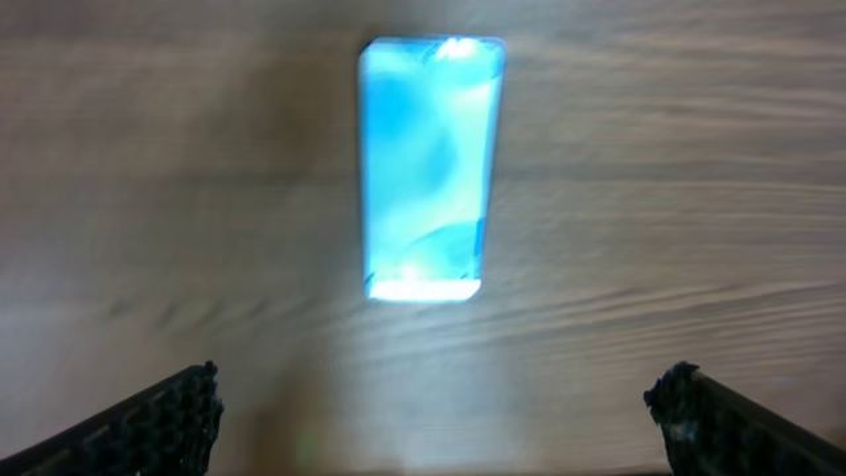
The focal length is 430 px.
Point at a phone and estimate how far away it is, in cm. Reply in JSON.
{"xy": [430, 78], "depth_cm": 22.8}
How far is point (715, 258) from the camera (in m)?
0.296
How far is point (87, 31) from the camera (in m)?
0.220
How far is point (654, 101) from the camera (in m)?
0.247
